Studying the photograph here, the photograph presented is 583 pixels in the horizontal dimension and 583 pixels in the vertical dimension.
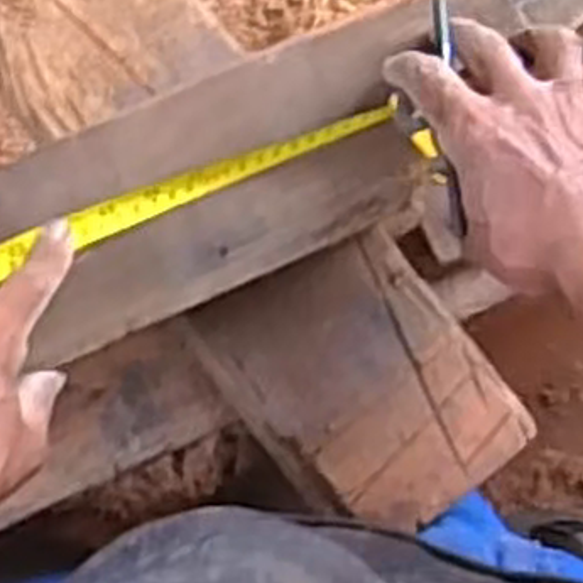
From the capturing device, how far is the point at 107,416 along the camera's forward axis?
73.8 cm

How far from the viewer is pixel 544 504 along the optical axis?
1.35m

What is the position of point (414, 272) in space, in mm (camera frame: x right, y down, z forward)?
(72, -11, 731)

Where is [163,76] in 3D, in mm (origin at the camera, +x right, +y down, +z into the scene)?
(-76, -127, 734)

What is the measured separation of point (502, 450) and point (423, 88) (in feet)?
0.76

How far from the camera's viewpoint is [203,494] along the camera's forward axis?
1.34 metres

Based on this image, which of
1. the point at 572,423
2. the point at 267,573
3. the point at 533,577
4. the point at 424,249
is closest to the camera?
the point at 267,573

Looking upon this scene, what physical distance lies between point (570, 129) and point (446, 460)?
0.23m

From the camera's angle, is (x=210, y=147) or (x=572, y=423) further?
(x=572, y=423)

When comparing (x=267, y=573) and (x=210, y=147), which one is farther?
(x=210, y=147)

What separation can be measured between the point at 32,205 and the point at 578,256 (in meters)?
0.28

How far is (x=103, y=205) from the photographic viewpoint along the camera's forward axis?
653 mm

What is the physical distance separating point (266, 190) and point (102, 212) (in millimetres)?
86

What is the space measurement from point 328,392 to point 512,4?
24.1 centimetres

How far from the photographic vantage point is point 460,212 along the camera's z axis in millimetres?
590

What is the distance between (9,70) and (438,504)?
352mm

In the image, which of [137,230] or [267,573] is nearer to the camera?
[267,573]

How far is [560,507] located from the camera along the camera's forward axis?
4.398 ft

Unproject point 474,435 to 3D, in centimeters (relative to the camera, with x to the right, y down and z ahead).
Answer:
(10.5, 8.2, 72.1)

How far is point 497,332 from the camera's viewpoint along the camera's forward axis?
135.3cm

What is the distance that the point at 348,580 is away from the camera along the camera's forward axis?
0.54m

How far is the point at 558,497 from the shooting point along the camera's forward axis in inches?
52.86

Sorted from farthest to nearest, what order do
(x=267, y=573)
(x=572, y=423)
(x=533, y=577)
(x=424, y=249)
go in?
(x=572, y=423)
(x=424, y=249)
(x=533, y=577)
(x=267, y=573)
